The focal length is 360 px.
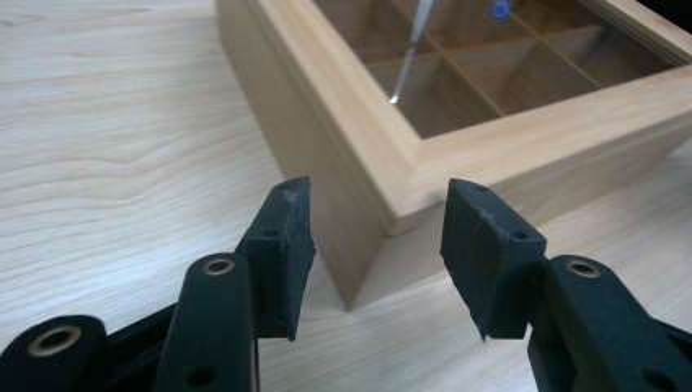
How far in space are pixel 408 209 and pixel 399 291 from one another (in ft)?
0.278

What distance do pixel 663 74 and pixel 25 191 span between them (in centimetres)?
32.5

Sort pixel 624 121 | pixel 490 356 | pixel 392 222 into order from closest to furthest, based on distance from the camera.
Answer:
pixel 392 222, pixel 624 121, pixel 490 356

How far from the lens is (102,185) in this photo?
0.190 meters

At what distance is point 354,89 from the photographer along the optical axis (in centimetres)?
13.2

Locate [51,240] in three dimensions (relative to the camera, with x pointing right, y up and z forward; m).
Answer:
(-0.142, -0.021, 0.169)

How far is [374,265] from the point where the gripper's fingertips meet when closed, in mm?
26

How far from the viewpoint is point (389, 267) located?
141 mm

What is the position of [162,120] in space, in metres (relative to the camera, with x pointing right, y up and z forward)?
(-0.116, 0.048, 0.222)

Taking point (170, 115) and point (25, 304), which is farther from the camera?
point (170, 115)

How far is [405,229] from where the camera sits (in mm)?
110

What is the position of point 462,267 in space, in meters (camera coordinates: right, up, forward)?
(0.030, -0.018, 0.090)

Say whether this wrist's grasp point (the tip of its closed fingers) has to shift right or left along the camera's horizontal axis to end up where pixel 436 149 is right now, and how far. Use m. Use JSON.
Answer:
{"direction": "right", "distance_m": 0.022}

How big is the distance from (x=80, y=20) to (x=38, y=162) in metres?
0.142

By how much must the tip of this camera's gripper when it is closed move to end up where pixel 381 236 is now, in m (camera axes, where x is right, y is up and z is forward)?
(0.002, -0.006, 0.005)

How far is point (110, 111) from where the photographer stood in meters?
0.220

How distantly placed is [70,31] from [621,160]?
0.366 m

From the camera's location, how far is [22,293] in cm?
15.4

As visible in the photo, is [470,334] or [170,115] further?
[170,115]

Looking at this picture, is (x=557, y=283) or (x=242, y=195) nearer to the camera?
(x=557, y=283)

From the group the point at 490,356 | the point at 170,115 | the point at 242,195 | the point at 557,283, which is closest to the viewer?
the point at 557,283

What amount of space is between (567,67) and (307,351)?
199 millimetres

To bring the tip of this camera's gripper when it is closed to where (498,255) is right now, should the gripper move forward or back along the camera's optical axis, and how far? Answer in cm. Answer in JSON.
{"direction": "back", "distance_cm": 4.0}

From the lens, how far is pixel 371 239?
12.6 centimetres

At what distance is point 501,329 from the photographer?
0.259 feet

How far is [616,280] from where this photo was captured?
2.56 inches

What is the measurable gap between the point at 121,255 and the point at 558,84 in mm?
246
